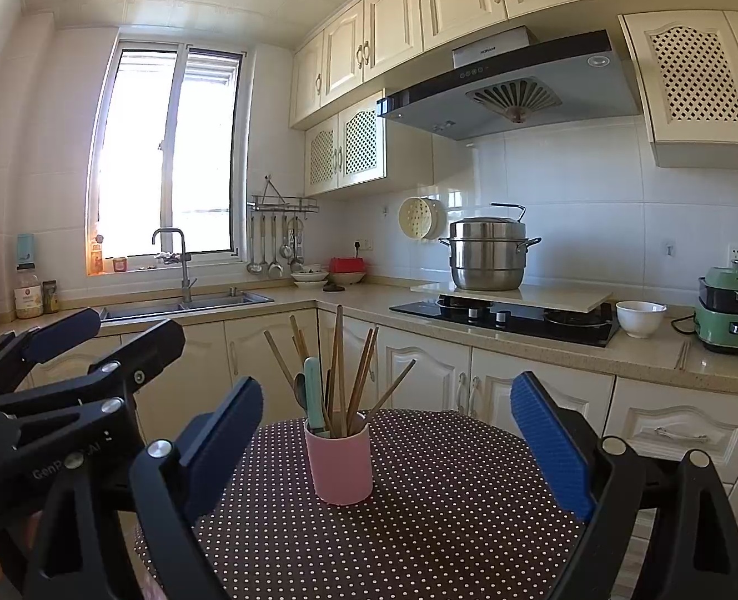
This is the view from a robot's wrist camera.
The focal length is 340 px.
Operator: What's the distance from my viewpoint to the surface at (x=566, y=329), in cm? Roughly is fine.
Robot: It's roughly 86 cm from the lens.
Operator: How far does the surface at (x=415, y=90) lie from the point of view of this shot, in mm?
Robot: Its depth is about 1027 mm.
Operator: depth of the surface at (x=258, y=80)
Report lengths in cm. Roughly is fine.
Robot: I'd estimate 173 cm.
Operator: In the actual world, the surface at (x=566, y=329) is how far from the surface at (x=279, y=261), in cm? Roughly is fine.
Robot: About 162 cm.
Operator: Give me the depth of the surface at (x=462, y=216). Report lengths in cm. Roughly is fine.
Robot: Roughly 156 cm from the viewpoint.
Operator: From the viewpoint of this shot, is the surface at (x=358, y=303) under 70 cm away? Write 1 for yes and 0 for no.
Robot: 0
